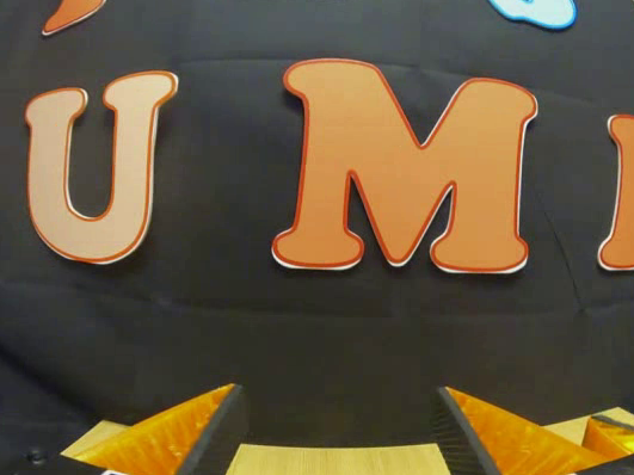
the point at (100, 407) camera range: 0.60m
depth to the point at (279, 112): 0.51m
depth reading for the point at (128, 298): 0.55m
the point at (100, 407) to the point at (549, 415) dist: 0.90m
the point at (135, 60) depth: 0.49m
